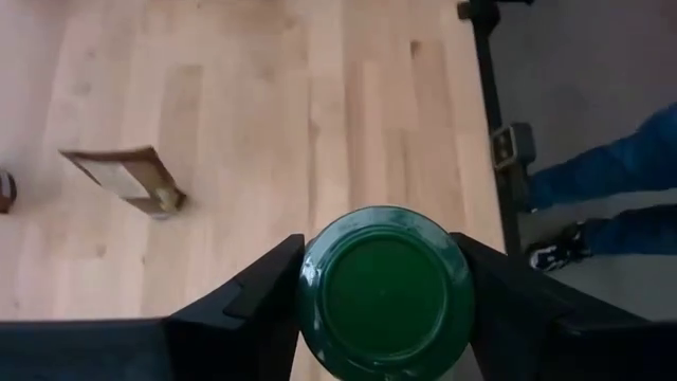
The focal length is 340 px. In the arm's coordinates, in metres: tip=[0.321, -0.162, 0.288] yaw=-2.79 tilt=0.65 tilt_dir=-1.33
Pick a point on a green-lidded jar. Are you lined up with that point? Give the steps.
Green-lidded jar: pixel (386, 291)
Where the gripper would land, going straight down: (372, 253)
Gap right in the image ~ -0.002 m
Gap up in the image ~ -0.012 m
Image right, in the arm's axes = (cos(yaw), sin(yaw)) = (cos(-2.79), sin(-2.79)) = (-0.939, -0.344)
Image up, in the arm's axes = (-sin(yaw), cos(yaw)) = (0.344, -0.939)
Move = gap right * image right + gap up * image up = -0.002 * (-0.939, -0.344) + (-0.012) * (0.344, -0.939) = (-0.002, 0.012) m
Goal = tip + move = (0.321, -0.162) + (-0.002, 0.012) = (0.319, -0.150) m
Length of the move = sqrt((-0.002)**2 + 0.012**2) = 0.012 m
Lined up (within 0.02 m)? 0.012 < 0.02, so yes
